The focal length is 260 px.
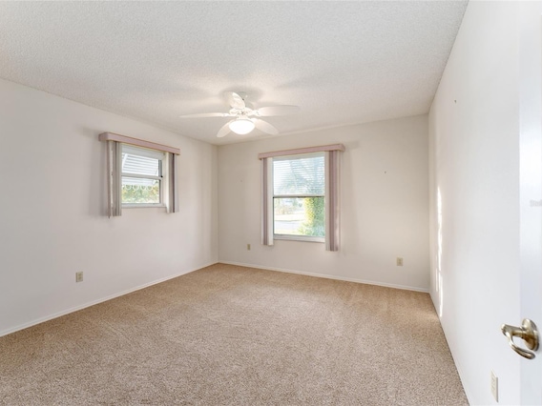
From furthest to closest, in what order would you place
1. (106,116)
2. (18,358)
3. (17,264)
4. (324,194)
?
1. (324,194)
2. (106,116)
3. (17,264)
4. (18,358)

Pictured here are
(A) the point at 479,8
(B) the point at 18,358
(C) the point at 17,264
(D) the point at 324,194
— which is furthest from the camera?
(D) the point at 324,194

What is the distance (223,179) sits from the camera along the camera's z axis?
16.7 ft

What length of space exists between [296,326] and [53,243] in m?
2.75

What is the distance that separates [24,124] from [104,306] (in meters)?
2.16

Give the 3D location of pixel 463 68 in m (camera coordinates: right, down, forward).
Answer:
(1.26, -0.89, 1.75)

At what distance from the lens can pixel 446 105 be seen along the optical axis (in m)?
2.29

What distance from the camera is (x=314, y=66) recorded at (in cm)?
225

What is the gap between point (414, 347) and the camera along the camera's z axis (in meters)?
2.21

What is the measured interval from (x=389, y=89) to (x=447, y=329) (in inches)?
93.5

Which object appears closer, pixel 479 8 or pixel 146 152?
pixel 479 8

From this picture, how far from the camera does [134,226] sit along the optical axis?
3.54 m

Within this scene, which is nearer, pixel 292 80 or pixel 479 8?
pixel 479 8

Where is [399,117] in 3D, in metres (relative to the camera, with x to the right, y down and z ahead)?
(1.80, -1.21, 3.71)

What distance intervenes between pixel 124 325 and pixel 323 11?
3.15 m

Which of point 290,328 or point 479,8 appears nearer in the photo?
point 479,8

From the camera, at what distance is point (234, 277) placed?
4131 mm

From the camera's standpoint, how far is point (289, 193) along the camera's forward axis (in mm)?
4577

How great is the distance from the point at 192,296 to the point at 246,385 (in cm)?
179

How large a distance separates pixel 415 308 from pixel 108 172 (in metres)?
4.05

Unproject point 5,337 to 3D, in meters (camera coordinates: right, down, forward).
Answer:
(-2.45, 1.24, 2.23)

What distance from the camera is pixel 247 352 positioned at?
2104mm

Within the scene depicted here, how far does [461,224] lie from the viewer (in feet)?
5.93
